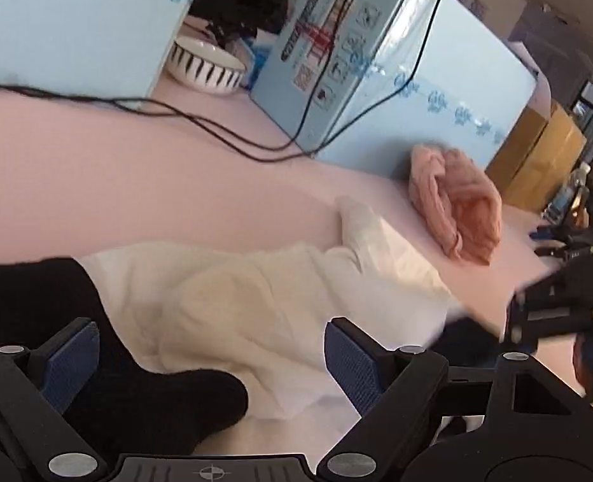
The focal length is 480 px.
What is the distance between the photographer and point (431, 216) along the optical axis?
57.7cm

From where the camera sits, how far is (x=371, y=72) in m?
0.542

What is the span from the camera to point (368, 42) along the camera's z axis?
52.8cm

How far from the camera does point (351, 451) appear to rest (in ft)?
0.224

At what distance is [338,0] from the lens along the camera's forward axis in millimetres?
557

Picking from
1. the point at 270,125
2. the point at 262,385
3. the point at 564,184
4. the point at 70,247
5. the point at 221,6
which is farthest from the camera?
the point at 564,184

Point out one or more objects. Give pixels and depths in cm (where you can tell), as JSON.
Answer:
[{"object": "white garment", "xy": [277, 300]}, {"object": "pink cloth", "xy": [457, 205], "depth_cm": 60.0}, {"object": "pink tabletop", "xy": [21, 179], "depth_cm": 27.7}]

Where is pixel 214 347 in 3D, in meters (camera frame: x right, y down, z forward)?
(-0.038, 0.051, 0.219)

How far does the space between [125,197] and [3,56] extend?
183 millimetres

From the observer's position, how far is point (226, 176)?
0.436 meters

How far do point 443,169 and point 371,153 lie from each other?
0.346 ft

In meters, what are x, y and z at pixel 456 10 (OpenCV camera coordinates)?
(0.221, -0.293, 0.547)

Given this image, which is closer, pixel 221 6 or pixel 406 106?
pixel 406 106

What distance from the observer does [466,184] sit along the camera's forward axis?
0.599m

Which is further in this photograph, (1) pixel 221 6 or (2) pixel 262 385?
(1) pixel 221 6

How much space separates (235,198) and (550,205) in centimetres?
122.4

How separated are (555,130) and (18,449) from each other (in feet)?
3.976

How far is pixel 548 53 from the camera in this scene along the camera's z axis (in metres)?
5.303
